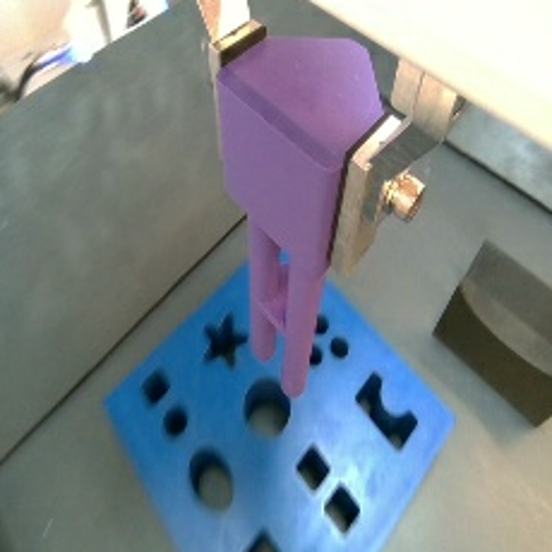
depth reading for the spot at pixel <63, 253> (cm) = 37
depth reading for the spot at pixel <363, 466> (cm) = 32
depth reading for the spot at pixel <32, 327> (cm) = 36
